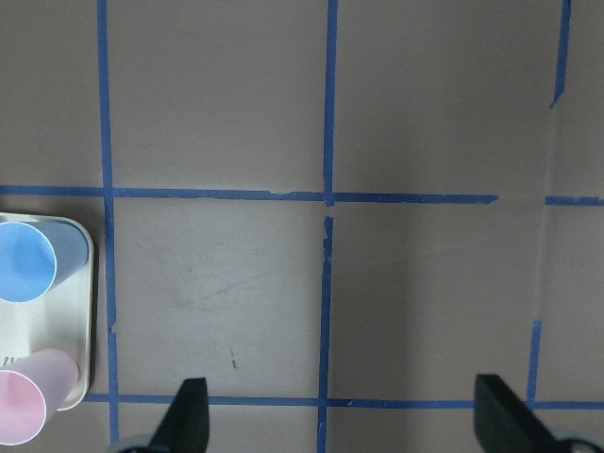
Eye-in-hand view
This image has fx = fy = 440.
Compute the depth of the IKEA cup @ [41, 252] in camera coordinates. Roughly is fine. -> 47 centimeters or so.
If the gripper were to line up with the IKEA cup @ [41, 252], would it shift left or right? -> Looks like left.
